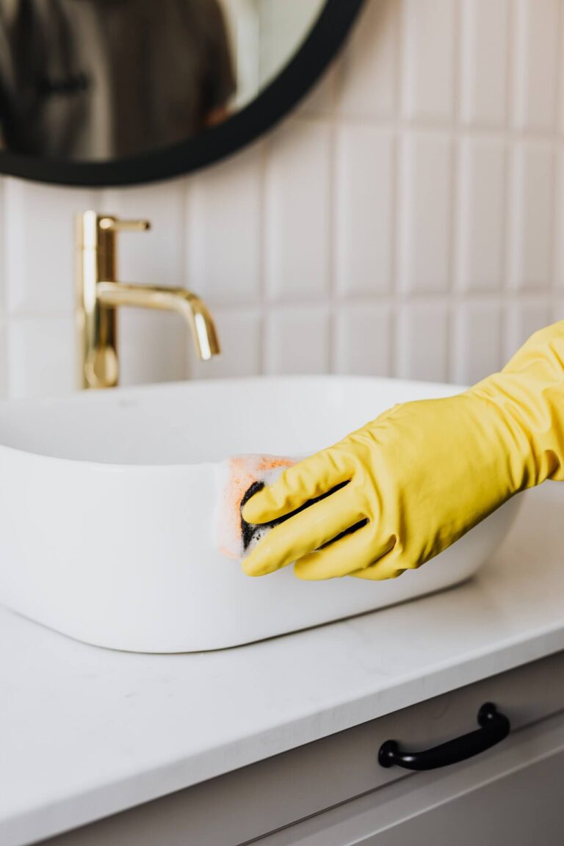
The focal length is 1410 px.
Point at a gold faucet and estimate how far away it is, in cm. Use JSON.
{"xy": [118, 294], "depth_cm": 133.8}
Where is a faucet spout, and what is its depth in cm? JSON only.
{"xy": [166, 304], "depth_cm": 129.8}
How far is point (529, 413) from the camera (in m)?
0.973
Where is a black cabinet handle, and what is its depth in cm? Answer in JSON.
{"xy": [451, 747], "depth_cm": 96.2}
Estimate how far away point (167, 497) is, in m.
0.874
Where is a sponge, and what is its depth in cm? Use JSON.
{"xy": [239, 493], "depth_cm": 87.4}
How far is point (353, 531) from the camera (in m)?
0.904
